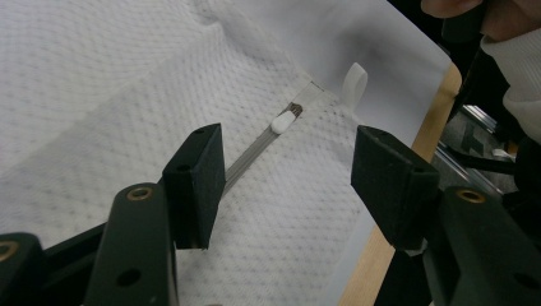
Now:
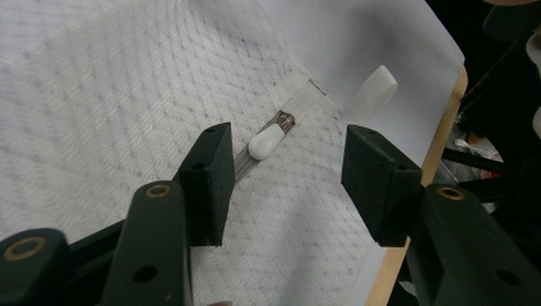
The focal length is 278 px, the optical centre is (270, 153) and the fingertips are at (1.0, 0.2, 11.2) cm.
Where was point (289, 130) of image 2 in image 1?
[298, 115]
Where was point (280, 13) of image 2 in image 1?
[285, 39]
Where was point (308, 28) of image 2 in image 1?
[308, 47]
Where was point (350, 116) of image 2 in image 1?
[343, 104]
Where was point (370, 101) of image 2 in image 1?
[352, 89]
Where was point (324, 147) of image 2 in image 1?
[324, 123]
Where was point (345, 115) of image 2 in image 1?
[339, 103]
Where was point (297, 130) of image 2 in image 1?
[304, 114]
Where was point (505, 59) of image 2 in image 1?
[479, 57]
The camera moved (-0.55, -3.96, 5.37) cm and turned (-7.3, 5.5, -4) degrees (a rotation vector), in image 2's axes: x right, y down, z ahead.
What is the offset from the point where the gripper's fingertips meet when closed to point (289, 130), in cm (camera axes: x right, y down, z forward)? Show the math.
Match in image 1: (298, 115)
Lens distortion: small
Corrected for the turn = (298, 115) rotated by (7.3, -5.5, 4) degrees = (275, 80)
Shift in y = 80 - 130 = -50 px
Pixels from centre = 80 - 153 = -73 px
Depth = (focal length · move down - pixels from centre · move ahead) / shift = (278 · (-3.96) - (-73) · 5.37) / (-50) = (-1100.88 - (-392.01)) / (-50) = -708.87 / (-50) = 14.2 cm
Right of the camera = (x - centre x) · depth / focal length = (289 - 270) · 14.2 / 278 = 1.0 cm
Down from the camera = (y - centre y) · depth / focal length = (130 - 153) · 14.2 / 278 = -1.2 cm
From the fingertips = (right, down, depth) - fingertips = (1.0, -1.2, 14.2) - (1.0, 0.2, 11.2) = (0.0, -1.4, 3.0) cm
Would closing now pinch that exact spot? no
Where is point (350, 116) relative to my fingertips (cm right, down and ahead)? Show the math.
Match in image 1: (343, 104)
Lens distortion: small
Corrected for the turn = (343, 104) rotated by (7.3, -5.5, 4) degrees = (321, 72)
Shift in y = 72 - 116 = -44 px
Pixels from centre = 72 - 153 = -81 px
Depth = (focal length · move down - pixels from centre · move ahead) / shift = (278 · (-3.96) - (-81) · 5.37) / (-44) = (-1100.88 - (-434.97)) / (-44) = -665.91 / (-44) = 15.1 cm
Right of the camera = (x - centre x) · depth / focal length = (350 - 270) · 15.1 / 278 = 4.3 cm
Down from the camera = (y - centre y) · depth / focal length = (116 - 153) · 15.1 / 278 = -2.0 cm
From the fingertips = (right, down, depth) - fingertips = (4.3, -2.0, 15.1) - (1.0, 0.2, 11.2) = (3.3, -2.2, 3.9) cm
Would closing now pinch that exact spot? no
